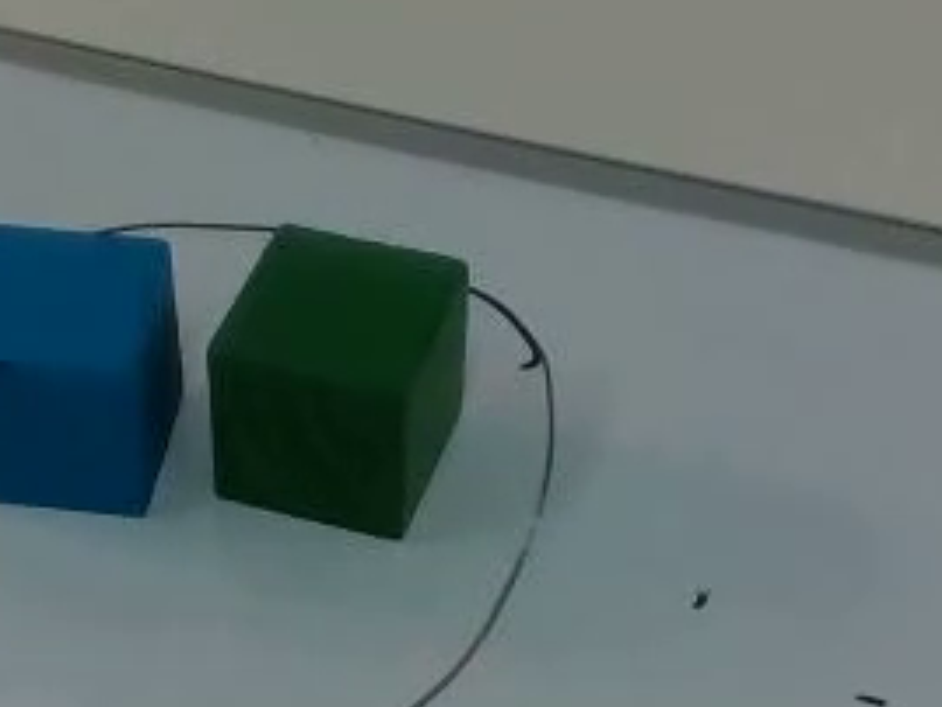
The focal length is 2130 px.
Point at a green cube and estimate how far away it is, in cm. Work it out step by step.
Pixel: (341, 355)
Opposite edges: (307, 517), (362, 243)
Size in the image = sqrt((362 - 307)^2 + (517 - 243)^2) = 279 px
True size ≈ 6.7 cm
Depth = focal length * true size / size in the image = 2130 * 6.7 / 279 = 51.2 cm
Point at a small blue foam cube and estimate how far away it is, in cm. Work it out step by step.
Pixel: (50, 348)
Opposite edges: (38, 506), (66, 231)
Size in the image = sqrt((66 - 38)^2 + (506 - 231)^2) = 276 px
True size ≈ 6.7 cm
Depth = focal length * true size / size in the image = 2130 * 6.7 / 276 = 51.7 cm
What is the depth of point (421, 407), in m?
0.495
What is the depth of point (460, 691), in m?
0.484
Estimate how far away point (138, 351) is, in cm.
49.4
